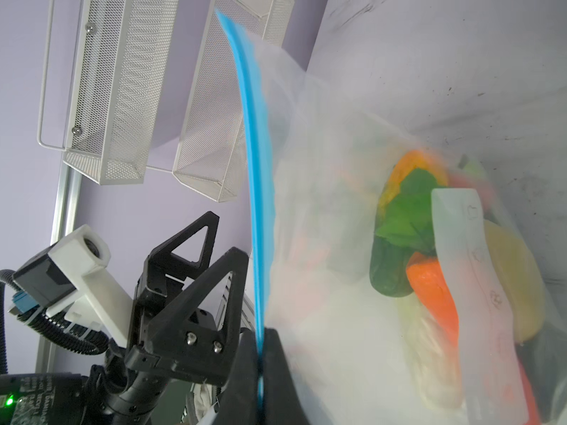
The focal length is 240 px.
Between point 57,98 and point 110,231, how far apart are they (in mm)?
239

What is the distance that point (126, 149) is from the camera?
0.975 ft

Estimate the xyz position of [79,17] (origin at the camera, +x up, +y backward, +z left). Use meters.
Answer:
(0.265, -0.307, 0.296)

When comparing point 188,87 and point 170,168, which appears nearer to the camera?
point 188,87

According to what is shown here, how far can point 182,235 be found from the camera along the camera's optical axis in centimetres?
24.1

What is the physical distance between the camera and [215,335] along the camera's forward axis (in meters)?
0.167

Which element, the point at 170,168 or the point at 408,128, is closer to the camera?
the point at 408,128

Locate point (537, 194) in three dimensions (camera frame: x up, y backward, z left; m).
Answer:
(0.018, -0.268, -0.252)

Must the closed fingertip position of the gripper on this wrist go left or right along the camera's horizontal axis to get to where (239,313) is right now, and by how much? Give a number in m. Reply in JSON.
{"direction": "left", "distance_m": 0.021}

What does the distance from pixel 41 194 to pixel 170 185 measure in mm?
212

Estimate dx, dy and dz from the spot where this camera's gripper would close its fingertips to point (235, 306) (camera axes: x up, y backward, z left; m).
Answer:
(-0.016, -0.076, 0.023)

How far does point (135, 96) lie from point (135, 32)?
0.216ft

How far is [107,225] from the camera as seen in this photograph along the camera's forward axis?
1.471ft

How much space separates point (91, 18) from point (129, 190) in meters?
0.262

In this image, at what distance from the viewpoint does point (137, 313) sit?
18.7 cm

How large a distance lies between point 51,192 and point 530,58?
67.6cm

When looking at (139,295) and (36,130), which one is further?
(36,130)

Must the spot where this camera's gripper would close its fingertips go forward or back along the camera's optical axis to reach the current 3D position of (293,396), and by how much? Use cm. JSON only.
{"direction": "back", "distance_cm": 3.1}

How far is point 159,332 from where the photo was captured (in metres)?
0.140

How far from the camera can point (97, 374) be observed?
0.179 m

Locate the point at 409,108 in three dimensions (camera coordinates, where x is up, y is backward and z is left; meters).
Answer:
(0.142, -0.364, -0.181)

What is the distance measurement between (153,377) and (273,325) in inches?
9.06

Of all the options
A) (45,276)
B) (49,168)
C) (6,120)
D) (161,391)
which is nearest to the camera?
(45,276)

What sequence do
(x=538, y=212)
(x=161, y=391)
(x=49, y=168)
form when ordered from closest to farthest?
(x=161, y=391) → (x=538, y=212) → (x=49, y=168)

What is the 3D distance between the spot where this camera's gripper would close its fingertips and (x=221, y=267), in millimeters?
77

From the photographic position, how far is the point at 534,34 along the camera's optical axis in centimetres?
27.8

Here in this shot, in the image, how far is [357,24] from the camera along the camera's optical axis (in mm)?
444
